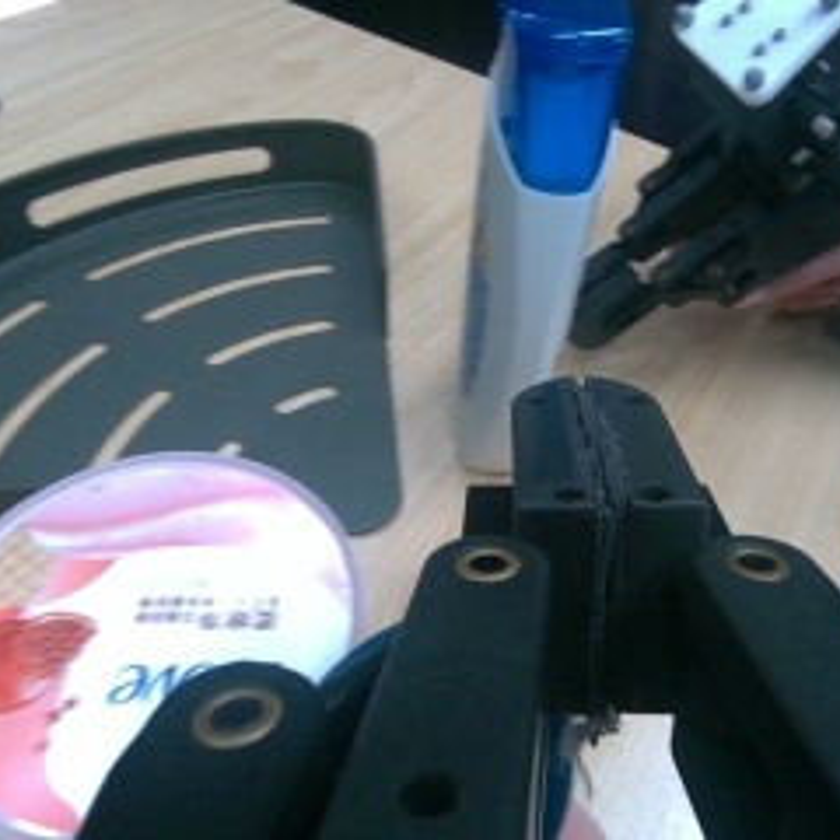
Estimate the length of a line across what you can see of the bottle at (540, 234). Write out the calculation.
Physical size ~ 3.3 cm
Opposite edges: (474, 224), (584, 241)
Size in pixels = sqrt((584 - 474)**2 + (241 - 224)**2) = 111 px
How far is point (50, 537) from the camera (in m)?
0.183
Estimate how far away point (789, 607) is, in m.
0.067
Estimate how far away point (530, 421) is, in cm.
9.9
